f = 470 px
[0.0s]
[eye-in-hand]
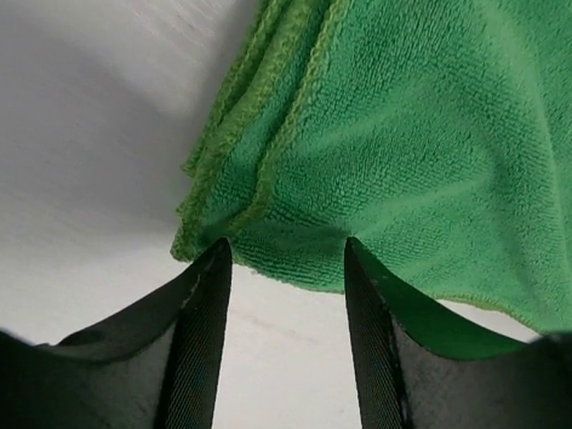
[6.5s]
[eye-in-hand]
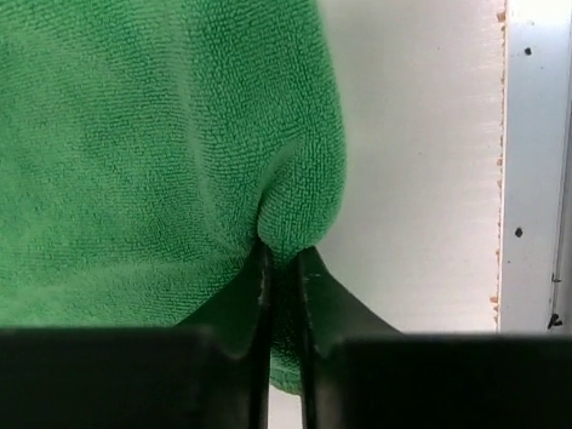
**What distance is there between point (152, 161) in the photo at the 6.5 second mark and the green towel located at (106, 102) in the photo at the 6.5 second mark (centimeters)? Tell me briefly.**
It comes to 2 cm.

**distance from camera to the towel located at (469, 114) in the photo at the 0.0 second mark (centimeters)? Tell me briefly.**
About 15 cm from the camera.

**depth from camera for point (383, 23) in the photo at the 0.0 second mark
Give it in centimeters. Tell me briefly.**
Close to 12 cm.

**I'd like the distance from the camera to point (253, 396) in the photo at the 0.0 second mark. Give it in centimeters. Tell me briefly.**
It's 24 cm away.

